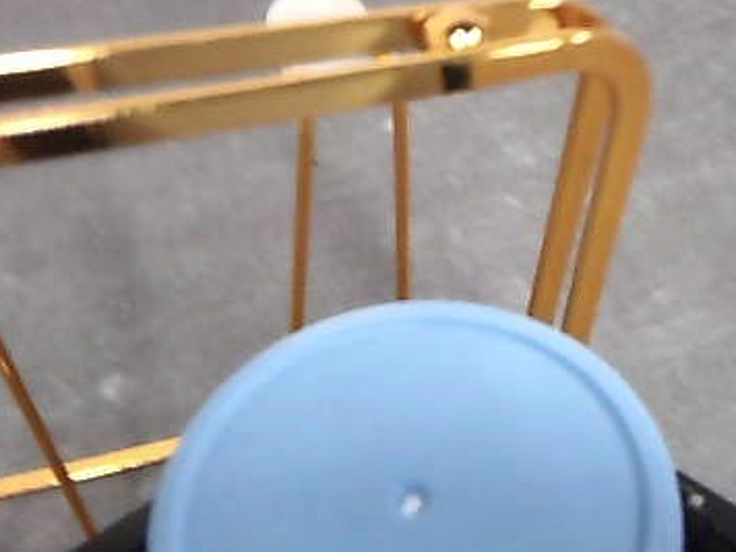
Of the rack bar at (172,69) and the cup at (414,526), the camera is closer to the cup.
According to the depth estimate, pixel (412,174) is 15.4 inches from the camera.
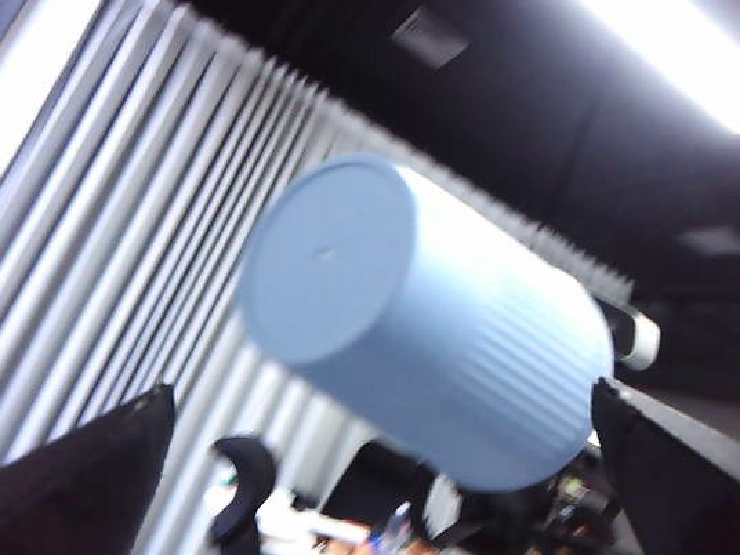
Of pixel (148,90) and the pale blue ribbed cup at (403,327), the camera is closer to the pale blue ribbed cup at (403,327).
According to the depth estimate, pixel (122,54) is 107.2 inches from the camera.
